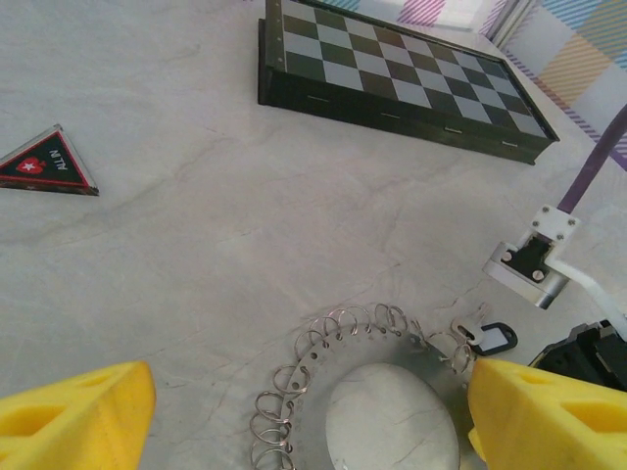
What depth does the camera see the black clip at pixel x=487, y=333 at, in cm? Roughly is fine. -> That's 30 cm.
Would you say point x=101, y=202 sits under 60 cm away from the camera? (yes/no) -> Yes.
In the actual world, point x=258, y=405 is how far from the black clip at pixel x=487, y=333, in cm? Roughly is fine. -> Approximately 19 cm.
